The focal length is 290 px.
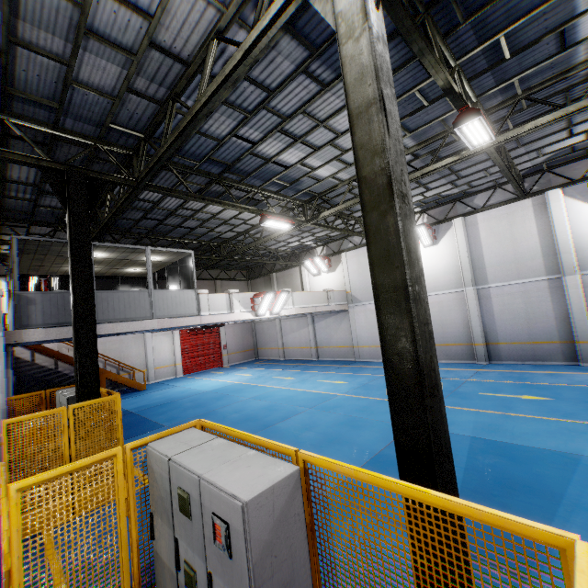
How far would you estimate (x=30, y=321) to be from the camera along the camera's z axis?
30.5ft

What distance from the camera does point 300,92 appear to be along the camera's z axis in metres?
7.44

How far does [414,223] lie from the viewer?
3.22 m

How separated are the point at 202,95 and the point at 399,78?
4.92 metres

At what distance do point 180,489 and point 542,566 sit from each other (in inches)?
184

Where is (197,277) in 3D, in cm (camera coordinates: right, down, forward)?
(-866, -144, 2627)

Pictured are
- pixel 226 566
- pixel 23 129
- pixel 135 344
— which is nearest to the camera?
pixel 226 566

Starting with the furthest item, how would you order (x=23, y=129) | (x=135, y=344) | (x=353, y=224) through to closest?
1. (x=135, y=344)
2. (x=353, y=224)
3. (x=23, y=129)

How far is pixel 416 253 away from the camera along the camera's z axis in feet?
10.3

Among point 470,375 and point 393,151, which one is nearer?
point 393,151

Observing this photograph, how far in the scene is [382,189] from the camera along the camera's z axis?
310 cm

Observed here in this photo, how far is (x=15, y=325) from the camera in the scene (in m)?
9.03

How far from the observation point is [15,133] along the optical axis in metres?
7.69

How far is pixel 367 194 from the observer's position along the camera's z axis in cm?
323

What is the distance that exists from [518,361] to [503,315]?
7.69ft

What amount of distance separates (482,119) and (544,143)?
7315 millimetres

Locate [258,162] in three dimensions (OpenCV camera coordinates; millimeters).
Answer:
(-1254, -4674, 10422)

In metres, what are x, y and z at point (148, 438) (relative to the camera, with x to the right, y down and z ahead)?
(-1.85, 1.84, 3.73)

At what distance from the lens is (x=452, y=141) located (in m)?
10.5

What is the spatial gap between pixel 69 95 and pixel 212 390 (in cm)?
1440

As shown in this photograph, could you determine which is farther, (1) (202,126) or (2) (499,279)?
(2) (499,279)

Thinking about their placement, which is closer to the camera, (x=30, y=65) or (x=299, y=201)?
(x=30, y=65)

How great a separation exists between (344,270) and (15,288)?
17802mm
